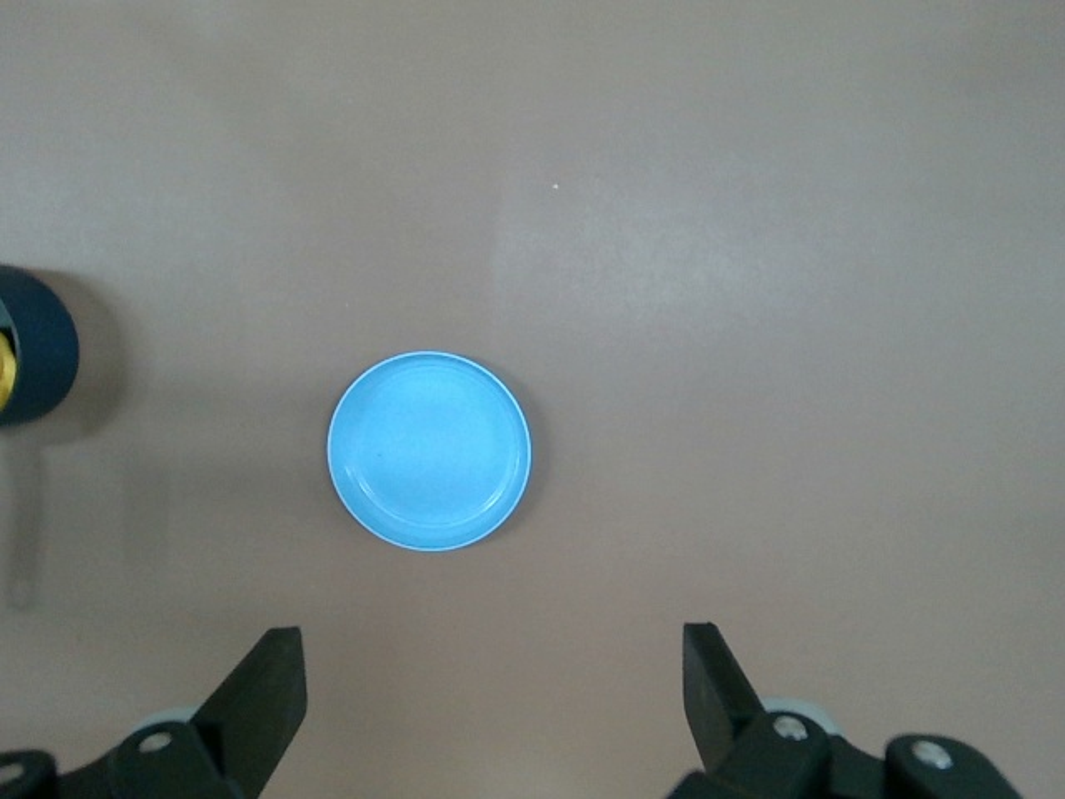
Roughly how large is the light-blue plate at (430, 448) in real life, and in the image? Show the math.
Actual size ≈ 19.9 cm
Edges: (328, 451), (530, 451)
Size in pixels = 530 - 328 = 202 px
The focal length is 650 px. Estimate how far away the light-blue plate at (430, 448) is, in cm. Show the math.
Distance = focal length × actual size / size in pixels = 650 × 19.9 / 202 = 64.0 cm
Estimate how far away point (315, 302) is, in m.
0.629
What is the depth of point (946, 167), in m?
0.607
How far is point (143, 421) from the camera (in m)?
0.645
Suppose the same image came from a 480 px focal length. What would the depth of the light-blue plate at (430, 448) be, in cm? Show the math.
Distance = focal length × actual size / size in pixels = 480 × 19.9 / 202 = 47.3 cm
